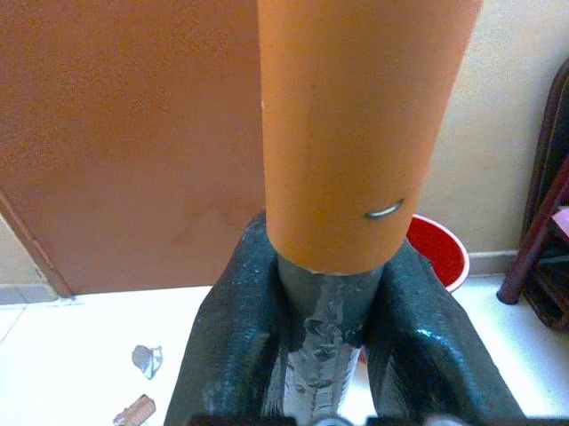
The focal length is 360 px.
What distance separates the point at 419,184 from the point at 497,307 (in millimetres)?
1060

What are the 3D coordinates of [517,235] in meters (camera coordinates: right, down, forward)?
(0.619, 0.057, 0.980)

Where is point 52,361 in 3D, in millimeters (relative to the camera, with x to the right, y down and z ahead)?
(-587, 366, 895)

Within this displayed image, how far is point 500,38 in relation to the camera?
2.213 feet

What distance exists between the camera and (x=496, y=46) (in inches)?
26.90

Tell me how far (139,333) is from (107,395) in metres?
0.156

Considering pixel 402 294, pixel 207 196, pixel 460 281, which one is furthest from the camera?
pixel 207 196

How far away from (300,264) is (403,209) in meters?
0.020

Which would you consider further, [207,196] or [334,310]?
[207,196]

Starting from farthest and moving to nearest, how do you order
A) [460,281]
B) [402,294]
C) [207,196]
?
[207,196]
[460,281]
[402,294]

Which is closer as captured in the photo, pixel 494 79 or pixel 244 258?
pixel 244 258

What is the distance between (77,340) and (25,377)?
0.128 m

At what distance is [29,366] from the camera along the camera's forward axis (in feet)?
2.922

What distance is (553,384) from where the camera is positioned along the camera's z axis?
790 mm

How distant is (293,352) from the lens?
81 mm

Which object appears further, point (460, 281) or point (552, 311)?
point (552, 311)

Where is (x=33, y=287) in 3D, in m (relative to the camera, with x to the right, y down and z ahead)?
(-0.720, 0.204, 1.013)

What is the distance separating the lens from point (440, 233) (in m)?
0.803

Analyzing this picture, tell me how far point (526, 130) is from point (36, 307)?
133.9 cm

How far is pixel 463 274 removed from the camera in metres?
0.711

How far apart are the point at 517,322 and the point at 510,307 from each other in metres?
0.047

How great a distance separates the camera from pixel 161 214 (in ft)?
2.915

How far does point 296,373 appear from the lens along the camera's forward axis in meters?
0.087
